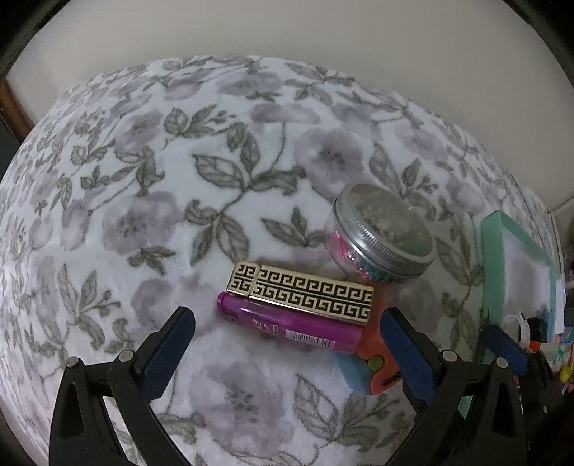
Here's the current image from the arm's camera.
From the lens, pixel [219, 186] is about 15.9 centimetres away.
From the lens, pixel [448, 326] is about 13.8 centimetres away.
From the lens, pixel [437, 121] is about 22.3 centimetres away.
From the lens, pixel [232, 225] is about 15.0 centimetres away.
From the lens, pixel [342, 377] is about 12.3 centimetres away.
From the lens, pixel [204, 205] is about 15.3 centimetres away.
